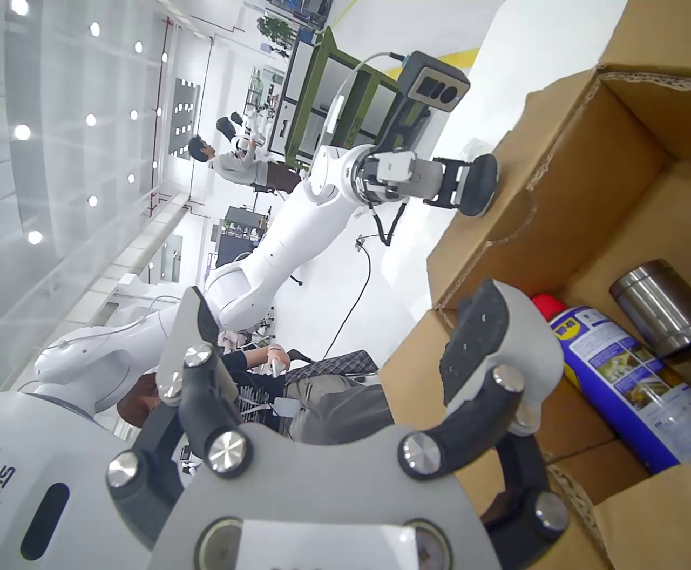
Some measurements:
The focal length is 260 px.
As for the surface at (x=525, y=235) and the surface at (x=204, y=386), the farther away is the surface at (x=525, y=235).
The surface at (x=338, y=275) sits 241.9 cm from the camera.
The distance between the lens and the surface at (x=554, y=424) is 18.1 cm.
